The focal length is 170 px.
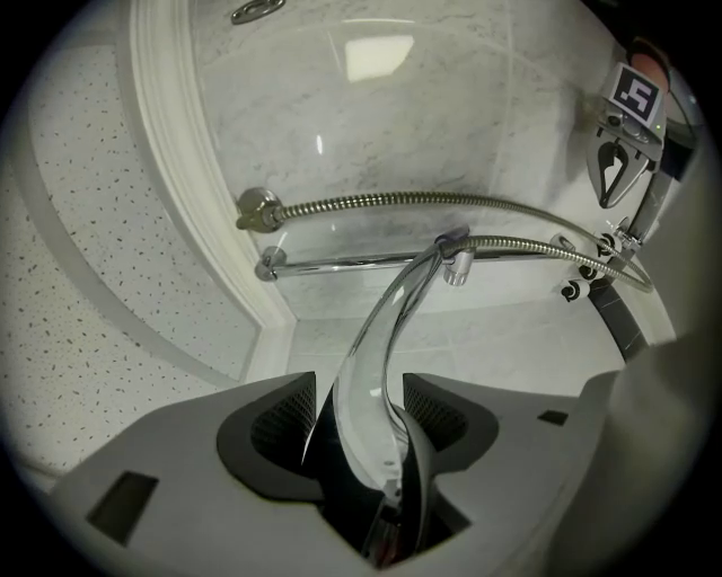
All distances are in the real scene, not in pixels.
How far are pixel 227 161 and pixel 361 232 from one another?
0.229 m

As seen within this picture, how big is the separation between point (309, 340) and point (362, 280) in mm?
210

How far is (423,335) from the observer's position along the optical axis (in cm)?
40.2

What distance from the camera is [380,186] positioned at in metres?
0.216

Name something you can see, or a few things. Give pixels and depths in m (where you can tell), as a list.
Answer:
- curved chrome shower head handle (378, 349)
- vertical chrome rail (337, 265): 0.254 m

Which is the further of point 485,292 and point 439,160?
point 485,292

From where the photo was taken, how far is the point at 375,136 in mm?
169

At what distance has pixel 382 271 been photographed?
33.3 cm

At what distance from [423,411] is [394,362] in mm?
316

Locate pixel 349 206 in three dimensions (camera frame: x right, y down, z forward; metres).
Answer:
(-0.009, -0.093, 0.193)

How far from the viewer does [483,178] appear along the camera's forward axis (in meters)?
0.195

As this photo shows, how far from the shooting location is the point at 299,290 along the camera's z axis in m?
0.371

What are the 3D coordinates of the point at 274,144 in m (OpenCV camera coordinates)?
(-0.105, -0.179, 0.169)

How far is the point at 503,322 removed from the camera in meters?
0.395

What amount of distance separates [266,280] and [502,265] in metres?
0.483

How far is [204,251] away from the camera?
0.218m

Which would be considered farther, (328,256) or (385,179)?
(328,256)

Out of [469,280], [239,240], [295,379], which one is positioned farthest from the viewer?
[469,280]
